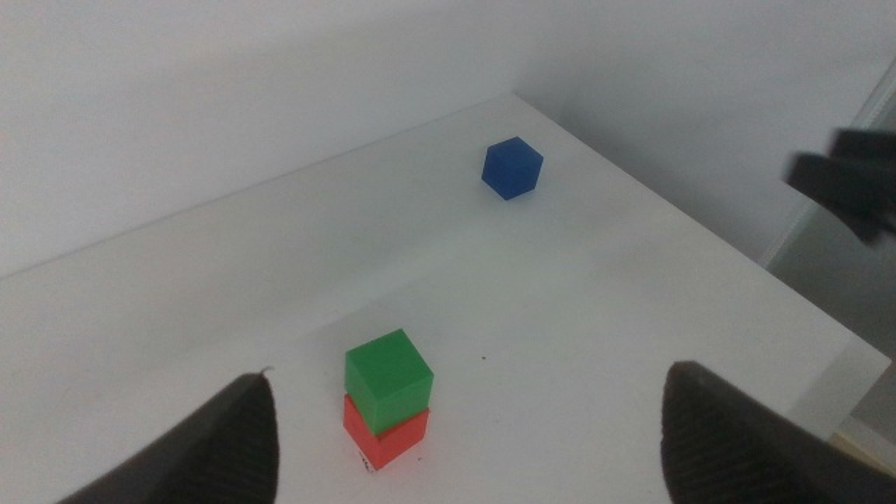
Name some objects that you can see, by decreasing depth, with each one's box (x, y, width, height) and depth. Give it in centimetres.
- blue cube: [482, 137, 61, 63]; 75.2 cm
- red cube: [343, 393, 87, 77]; 50.5 cm
- green cube: [344, 329, 90, 106]; 46.6 cm

